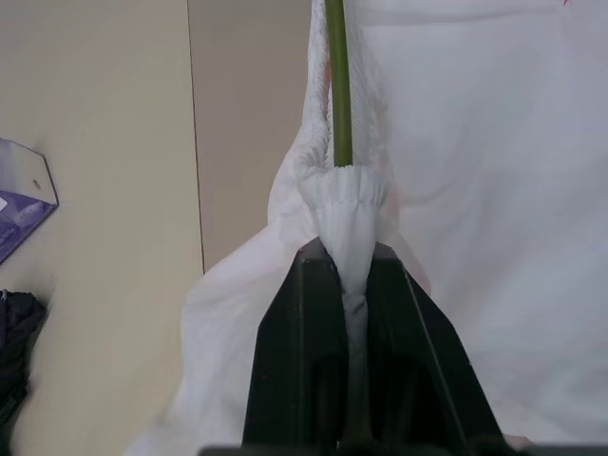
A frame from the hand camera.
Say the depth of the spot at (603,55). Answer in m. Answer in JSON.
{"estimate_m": 0.205}
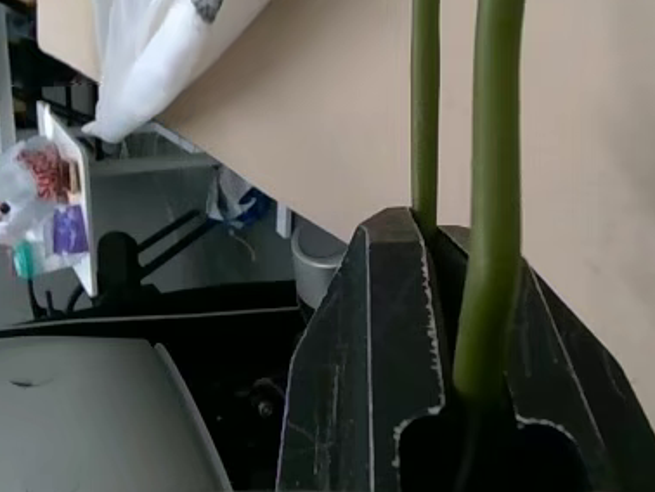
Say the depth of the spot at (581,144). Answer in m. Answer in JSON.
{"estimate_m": 0.128}
